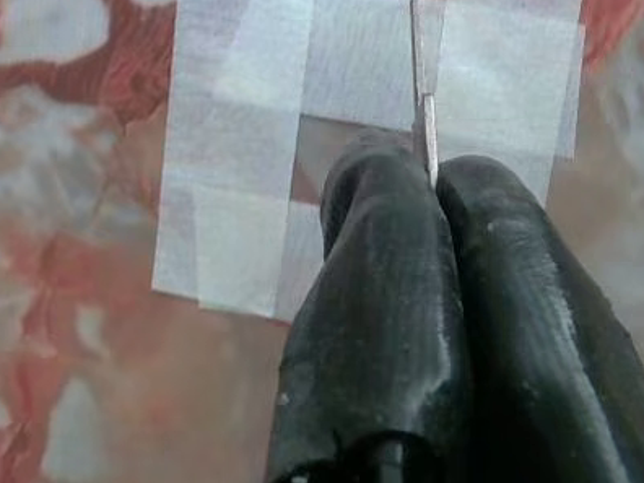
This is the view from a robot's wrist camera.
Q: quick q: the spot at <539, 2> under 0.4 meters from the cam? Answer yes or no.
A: yes
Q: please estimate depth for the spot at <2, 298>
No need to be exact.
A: around 0.19 meters
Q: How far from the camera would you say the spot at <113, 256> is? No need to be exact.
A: around 0.18 meters
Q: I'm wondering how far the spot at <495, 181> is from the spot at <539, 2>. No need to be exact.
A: around 0.10 meters
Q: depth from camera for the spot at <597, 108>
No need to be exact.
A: around 0.17 meters
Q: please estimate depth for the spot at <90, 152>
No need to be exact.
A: around 0.17 meters
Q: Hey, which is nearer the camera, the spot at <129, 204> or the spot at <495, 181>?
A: the spot at <495, 181>
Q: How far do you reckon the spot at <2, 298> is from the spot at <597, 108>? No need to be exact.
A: around 0.17 meters
